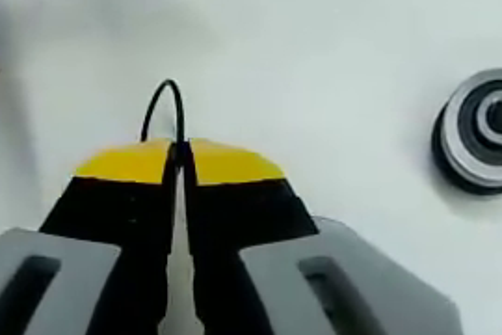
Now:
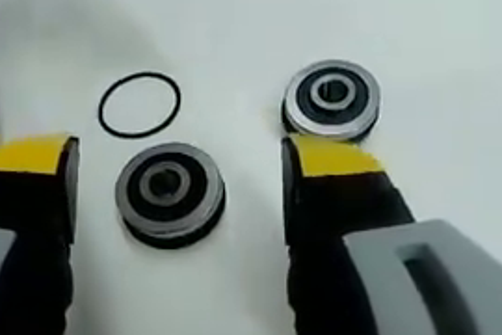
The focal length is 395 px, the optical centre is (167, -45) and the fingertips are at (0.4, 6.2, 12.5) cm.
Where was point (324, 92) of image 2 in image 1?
[492, 118]
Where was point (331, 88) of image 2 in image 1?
[501, 112]
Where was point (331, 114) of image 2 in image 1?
[500, 151]
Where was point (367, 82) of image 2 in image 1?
out of view
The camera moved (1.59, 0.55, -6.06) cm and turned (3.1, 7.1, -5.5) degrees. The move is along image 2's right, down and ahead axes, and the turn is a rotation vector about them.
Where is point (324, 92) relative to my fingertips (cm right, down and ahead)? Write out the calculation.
Same point in image 1: (492, 118)
Lens distortion: too large to triangulate
Depth ≈ 15.0 cm
Right of the camera ≈ 6.6 cm
Down from the camera ≈ 5.7 cm
From the fingertips = (right, down, depth) - fingertips = (6.6, 5.7, 15.0) - (0.4, 6.2, 12.5) = (6.2, -0.5, 2.5) cm
Is that point where the fingertips would close? no
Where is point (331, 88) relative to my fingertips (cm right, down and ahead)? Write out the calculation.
Same point in image 1: (501, 112)
Lens distortion: too large to triangulate
Depth ≈ 15.0 cm
Right of the camera ≈ 6.9 cm
Down from the camera ≈ 5.6 cm
From the fingertips = (right, down, depth) - fingertips = (6.9, 5.6, 15.0) - (0.4, 6.2, 12.5) = (6.5, -0.6, 2.5) cm
Is that point where the fingertips would close? no
